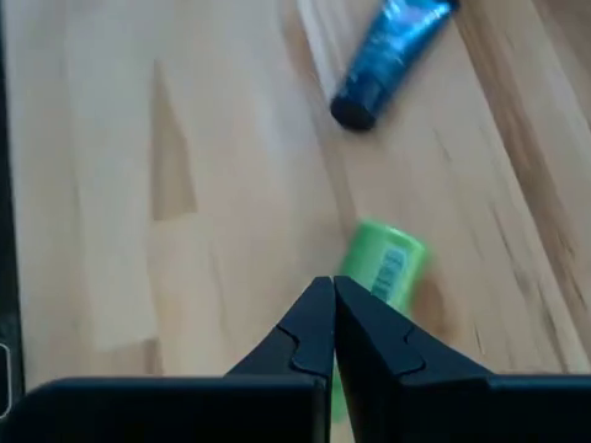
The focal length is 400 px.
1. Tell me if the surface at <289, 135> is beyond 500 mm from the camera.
no
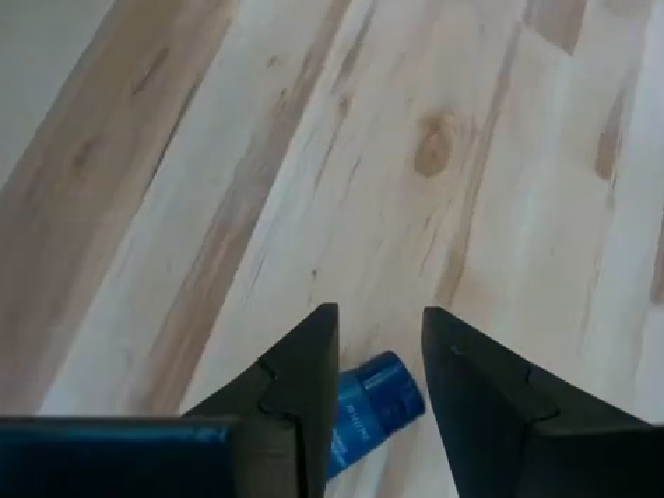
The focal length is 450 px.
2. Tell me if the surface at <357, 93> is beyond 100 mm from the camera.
yes
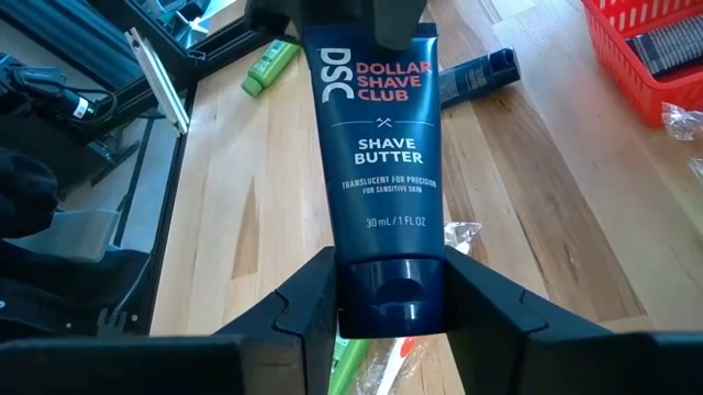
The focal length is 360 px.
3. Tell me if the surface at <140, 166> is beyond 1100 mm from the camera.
yes
